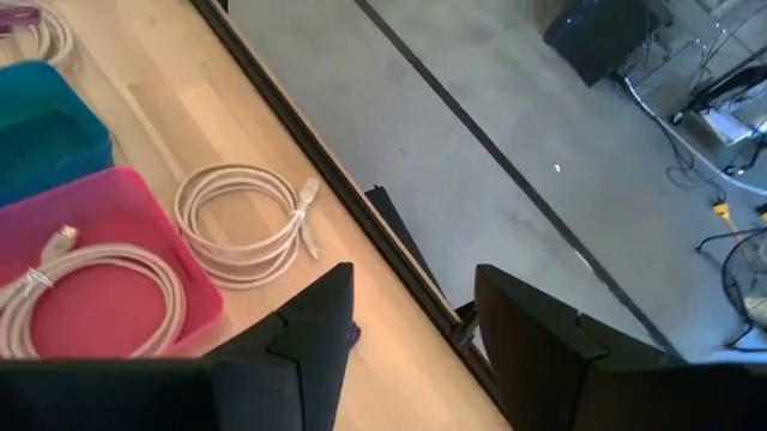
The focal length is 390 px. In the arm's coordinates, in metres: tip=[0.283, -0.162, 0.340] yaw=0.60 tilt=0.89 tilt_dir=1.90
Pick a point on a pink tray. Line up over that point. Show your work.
Pink tray: at (100, 311)
Where the gripper would land: (285, 381)
Offset right in the image ≈ -0.185 m
Offset up in the image ≈ 0.057 m
Image right, in the arm's axes = (cos(yaw), sin(yaw)) = (cos(0.60), sin(0.60)) = (0.825, 0.565)
Image up, in the arm's axes = (-sin(yaw), cos(yaw)) = (-0.565, 0.825)
Move = offset right × image right + offset up × image up = -0.185 × (0.825, 0.565) + 0.057 × (-0.565, 0.825) = (-0.185, -0.057) m
New position = tip + move = (0.283, -0.162) + (-0.185, -0.057) = (0.098, -0.219) m
Distance to move = √((-0.185)² + (-0.057)²) = 0.194 m
Lined up already (within 0.02 m)? 0.194 ≥ 0.02, so no
